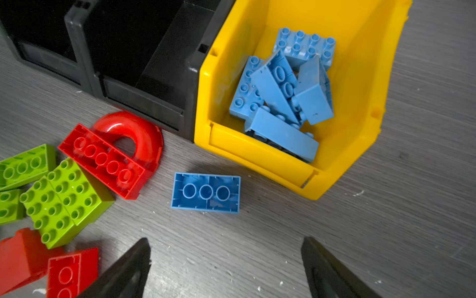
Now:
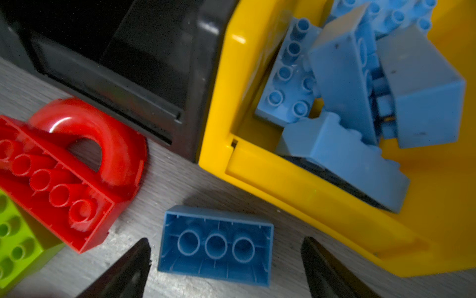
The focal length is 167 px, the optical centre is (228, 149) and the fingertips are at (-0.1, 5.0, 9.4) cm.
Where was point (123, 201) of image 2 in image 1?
[149, 170]
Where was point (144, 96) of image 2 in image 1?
[163, 104]
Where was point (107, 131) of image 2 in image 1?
[139, 130]
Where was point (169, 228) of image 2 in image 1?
[178, 182]
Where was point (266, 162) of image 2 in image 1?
[231, 134]
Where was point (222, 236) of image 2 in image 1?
[209, 186]
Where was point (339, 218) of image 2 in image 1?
[279, 168]
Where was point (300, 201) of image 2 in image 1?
[255, 159]
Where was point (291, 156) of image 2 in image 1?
[245, 132]
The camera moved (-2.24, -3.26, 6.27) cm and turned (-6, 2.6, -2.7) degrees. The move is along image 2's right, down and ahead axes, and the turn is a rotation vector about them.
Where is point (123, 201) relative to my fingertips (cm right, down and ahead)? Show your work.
Same point in image 1: (149, 170)
Lens distortion: small
Corrected for the turn = (149, 170) rotated by (6, -2.6, 2.7) degrees = (140, 149)
Shift in y = 149 - 201 = -52 px
Pixels from centre = 149 - 149 = 0 px
Depth = (focal length * move down - pixels from centre * move ahead) / shift = (167 * (-3.26) - 0 * 6.27) / (-52) = (-544.42 - 0) / (-52) = -544.42 / (-52) = 10.5 cm
Right of the camera ≈ -6.6 cm
Down from the camera ≈ 3.0 cm
Offset = (right, down, depth) - fingertips = (-6.6, 3.0, 10.5) - (-0.1, 5.0, 9.4) = (-6.5, -2.0, 1.1) cm
Between the fingers? no
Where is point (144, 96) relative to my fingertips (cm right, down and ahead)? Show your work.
Same point in image 1: (163, 104)
Lens distortion: small, but non-square pixels can throw off triangulation
Estimated depth ≈ 8.3 cm
Right of the camera = (x - centre x) * depth / focal length = (144 - 228) * 8.3 / 167 = -4.2 cm
Down from the camera = (y - centre y) * depth / focal length = (96 - 149) * 8.3 / 167 = -2.6 cm
Offset = (right, down, depth) - fingertips = (-4.2, -2.6, 8.3) - (-0.1, 5.0, 9.4) = (-4.1, -7.6, -1.1) cm
Between the fingers? no
